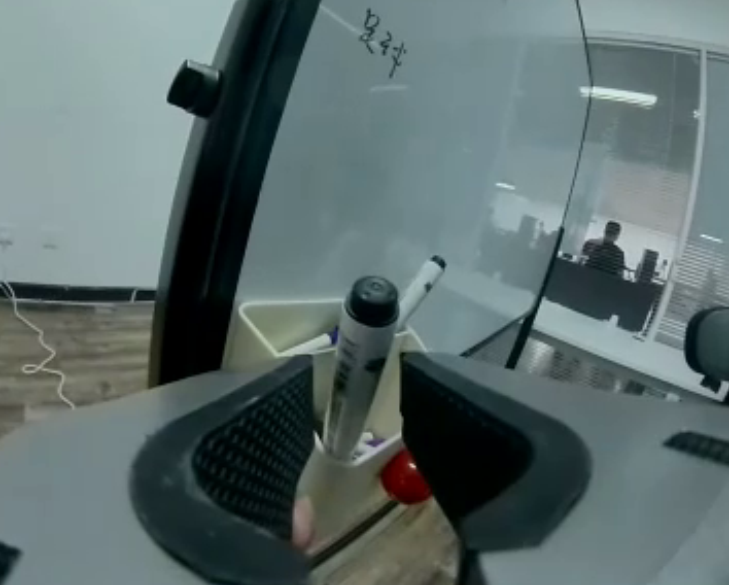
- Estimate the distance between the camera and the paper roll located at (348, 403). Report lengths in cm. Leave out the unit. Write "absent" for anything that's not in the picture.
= absent
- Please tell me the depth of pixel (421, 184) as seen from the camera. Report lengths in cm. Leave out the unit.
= 26.0
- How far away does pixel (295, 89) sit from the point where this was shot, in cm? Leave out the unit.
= 13.8
